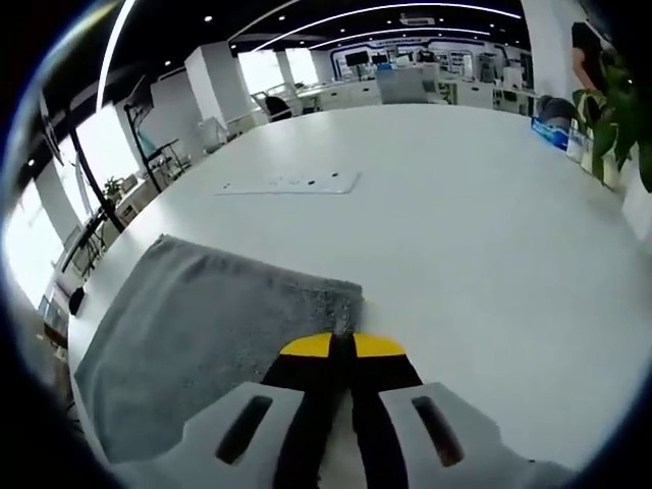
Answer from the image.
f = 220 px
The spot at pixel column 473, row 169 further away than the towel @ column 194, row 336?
Yes
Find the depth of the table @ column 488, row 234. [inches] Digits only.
6.0
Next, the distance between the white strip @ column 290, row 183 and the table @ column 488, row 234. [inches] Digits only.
10.1
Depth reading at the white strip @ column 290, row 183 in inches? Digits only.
11.8
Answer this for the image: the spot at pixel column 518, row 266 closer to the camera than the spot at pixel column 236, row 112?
Yes
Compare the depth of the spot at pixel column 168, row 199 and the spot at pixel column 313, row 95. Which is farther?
spot at pixel column 313, row 95
